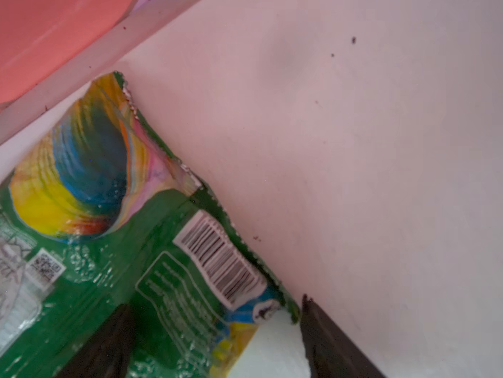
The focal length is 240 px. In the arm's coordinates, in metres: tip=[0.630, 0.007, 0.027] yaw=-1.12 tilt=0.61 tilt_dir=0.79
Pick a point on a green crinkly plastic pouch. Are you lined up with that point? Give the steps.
Green crinkly plastic pouch: at (106, 285)
Spot straight below the gripper: (217, 317)
Offset right in the image ≈ -0.039 m
Offset up in the image ≈ 0.013 m
Image right, in the arm's axes = (cos(yaw), sin(yaw)) = (cos(-1.12), sin(-1.12)) = (0.436, -0.900)
Image up, in the arm's axes = (-sin(yaw), cos(yaw)) = (0.900, 0.436)
Move = offset right × image right + offset up × image up = -0.039 × (0.436, -0.900) + 0.013 × (0.900, 0.436) = (-0.005, 0.041) m
New position = tip + move = (0.630, 0.007) + (-0.005, 0.041) = (0.625, 0.048) m
Length of the move = √((-0.005)² + 0.041²) = 0.041 m
Lined up (within 0.02 m)? 0.041 ≥ 0.02, so no
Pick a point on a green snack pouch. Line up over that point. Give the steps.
Green snack pouch: at (113, 263)
Spot straight below the gripper: (217, 317)
Offset right in the image ≈ -0.037 m
Offset up in the image ≈ 0.020 m
Image right, in the arm's axes = (cos(yaw), sin(yaw)) = (cos(-1.12), sin(-1.12)) = (0.436, -0.900)
Image up, in the arm's axes = (-sin(yaw), cos(yaw)) = (0.900, 0.436)
Move = offset right × image right + offset up × image up = -0.037 × (0.436, -0.900) + 0.020 × (0.900, 0.436) = (0.002, 0.042) m
New position = tip + move = (0.630, 0.007) + (0.002, 0.042) = (0.632, 0.049) m
Length of the move = √(0.002² + 0.042²) = 0.042 m
Lined up to begin with (within 0.02 m)? 0.042 ≥ 0.02, so no
